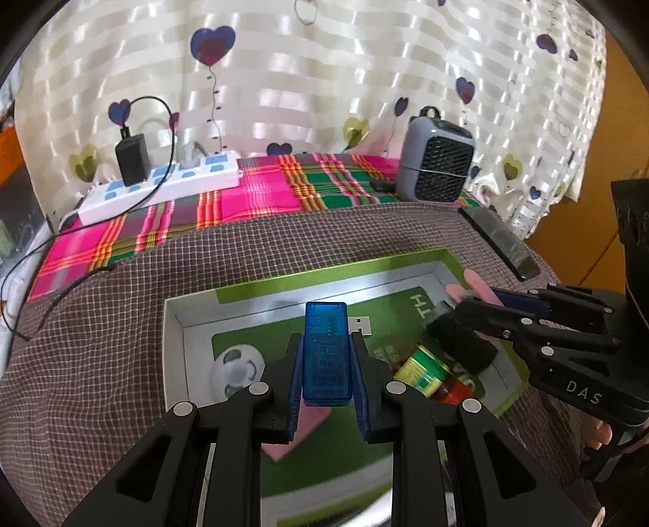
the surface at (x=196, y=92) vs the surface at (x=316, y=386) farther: The surface at (x=196, y=92).
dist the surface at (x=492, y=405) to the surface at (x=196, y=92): 19.7 inches.
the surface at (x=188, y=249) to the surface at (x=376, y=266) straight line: 6.6 inches.
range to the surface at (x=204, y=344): 6.2 inches.
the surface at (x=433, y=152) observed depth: 10.6 inches.
